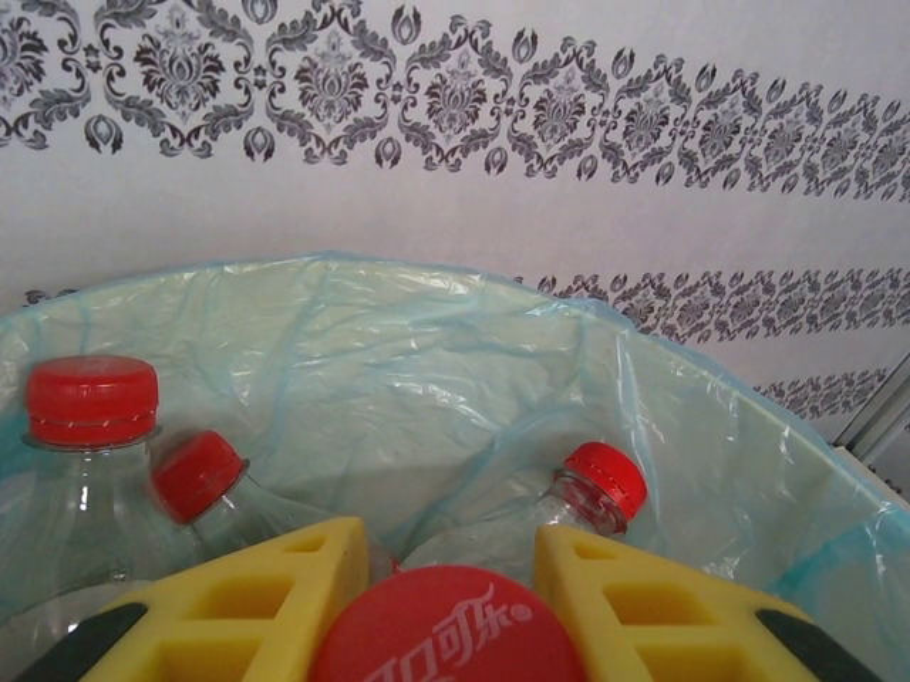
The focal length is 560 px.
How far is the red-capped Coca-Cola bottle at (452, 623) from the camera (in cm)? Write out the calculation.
Physical size: about 2.6 cm
Edge pixels: (334, 623), (559, 623)
Size in the image = 559 - 334 = 225 px
Distance = focal length * physical size / size in the image = 560 * 2.6 / 225 = 6.5 cm
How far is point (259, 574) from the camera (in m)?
0.07
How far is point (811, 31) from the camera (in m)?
0.32
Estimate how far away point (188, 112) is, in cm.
22.7
